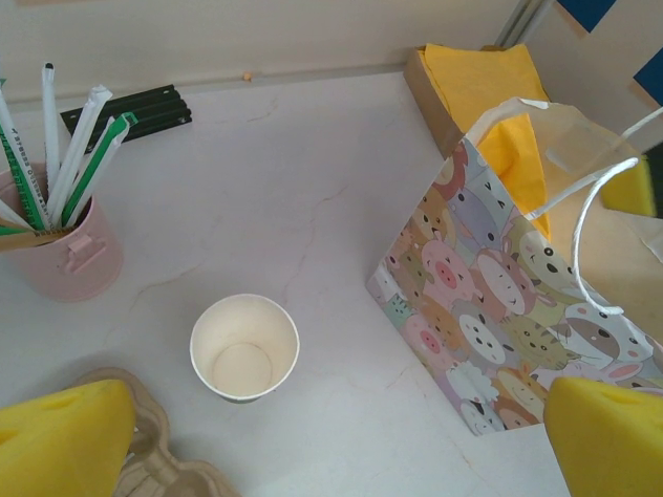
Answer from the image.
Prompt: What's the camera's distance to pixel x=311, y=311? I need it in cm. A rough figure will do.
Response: Pixel x=311, y=311 sits about 48cm away.

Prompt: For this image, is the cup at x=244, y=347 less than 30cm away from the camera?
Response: no

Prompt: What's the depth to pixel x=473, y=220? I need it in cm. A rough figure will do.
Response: Approximately 30cm.

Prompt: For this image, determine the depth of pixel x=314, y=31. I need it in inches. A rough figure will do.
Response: Its depth is about 26in.

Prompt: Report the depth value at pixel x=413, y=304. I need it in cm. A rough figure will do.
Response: Pixel x=413, y=304 sits about 43cm away.

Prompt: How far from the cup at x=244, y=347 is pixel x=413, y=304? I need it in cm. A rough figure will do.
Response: They're about 18cm apart.

